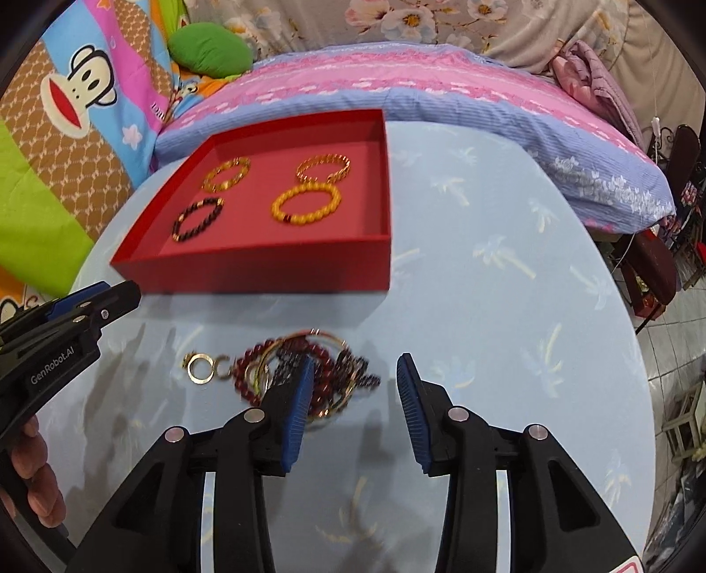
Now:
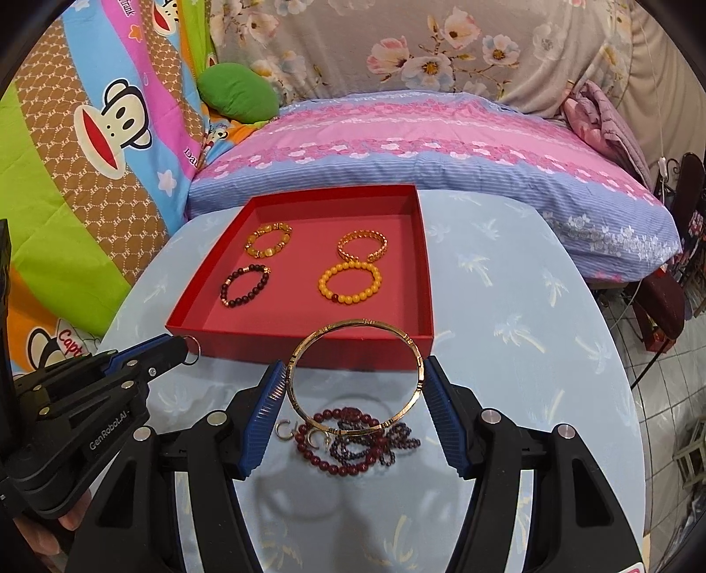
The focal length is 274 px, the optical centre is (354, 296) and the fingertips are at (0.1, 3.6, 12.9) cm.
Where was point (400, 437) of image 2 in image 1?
[354, 372]
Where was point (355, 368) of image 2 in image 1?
[304, 289]
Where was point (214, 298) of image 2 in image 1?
[166, 235]
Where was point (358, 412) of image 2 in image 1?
[304, 341]
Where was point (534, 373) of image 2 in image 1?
[524, 301]
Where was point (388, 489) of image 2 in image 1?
[341, 440]
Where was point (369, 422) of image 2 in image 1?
[316, 353]
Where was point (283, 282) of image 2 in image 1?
[237, 212]
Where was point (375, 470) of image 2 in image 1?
[324, 415]
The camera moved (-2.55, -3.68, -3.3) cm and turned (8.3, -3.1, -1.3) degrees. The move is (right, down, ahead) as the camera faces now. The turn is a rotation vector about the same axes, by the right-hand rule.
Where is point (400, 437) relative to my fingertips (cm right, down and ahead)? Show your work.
In image 1: (354, 372)
Lens distortion: too large to triangulate
Depth ~ 17.6 cm
Right of the camera ~ 3.3 cm
Down from the camera ~ 10.1 cm
From the fingertips = (right, down, depth) - fingertips = (3.3, 10.1, 17.6) - (0.1, 3.6, 12.9) = (3.2, 6.5, 4.7) cm
Between the fingers? no
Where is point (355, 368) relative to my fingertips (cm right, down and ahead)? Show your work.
In image 1: (304, 289)
Lens distortion: small
Without the rotation = (304, 289) rotated by (-8.3, 3.1, 1.3) degrees = (319, 328)
Parallax in y = 328 - 368 = -40 px
Pixels from centre = 328 - 296 = 32 px
Depth = (focal length * move down - pixels from centre * move ahead) / parallax = (274 * (-3.68) - 32 * (-3.3)) / (-40) = (-1008.32 - (-105.6)) / (-40) = -902.72 / (-40) = 22.6 cm
Right of the camera = (x - centre x) * depth / focal length = (355 - 354) * 22.6 / 274 = 0.1 cm
Down from the camera = (y - centre y) * depth / focal length = (368 - 296) * 22.6 / 274 = 5.9 cm
From the fingertips = (right, down, depth) - fingertips = (0.1, 5.9, 22.6) - (0.1, 3.6, 12.9) = (0.0, 2.3, 9.7) cm
Between the fingers? no
